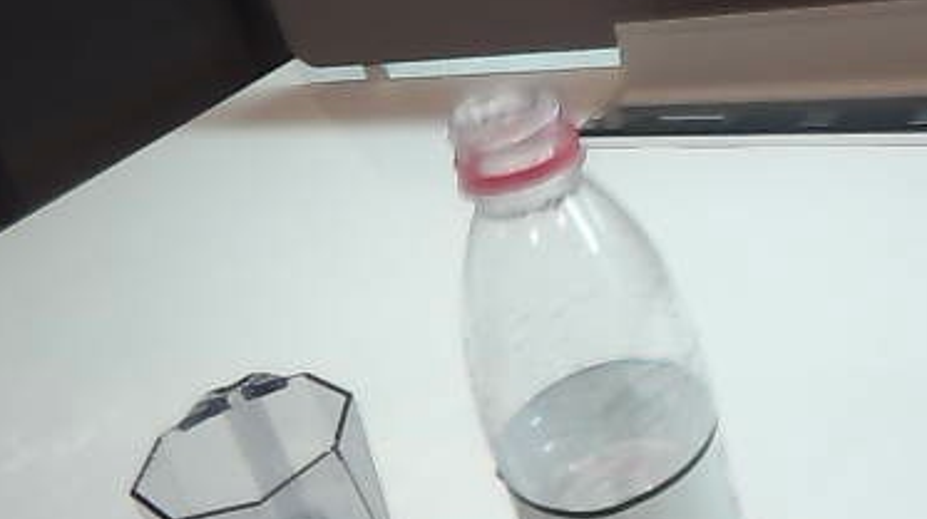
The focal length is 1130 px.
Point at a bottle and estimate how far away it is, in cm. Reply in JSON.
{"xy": [595, 406], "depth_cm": 27.6}
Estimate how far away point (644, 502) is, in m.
0.285
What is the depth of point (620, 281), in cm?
27.6
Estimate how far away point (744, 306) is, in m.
0.573
